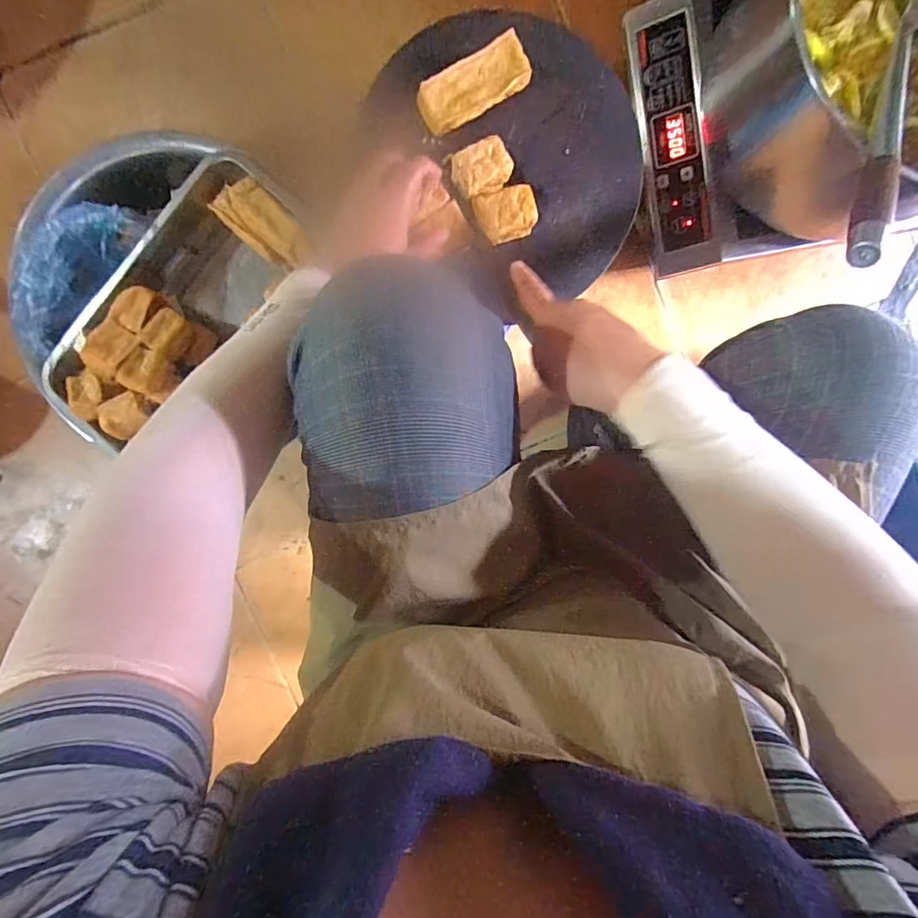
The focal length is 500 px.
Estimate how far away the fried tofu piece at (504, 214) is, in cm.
47.2
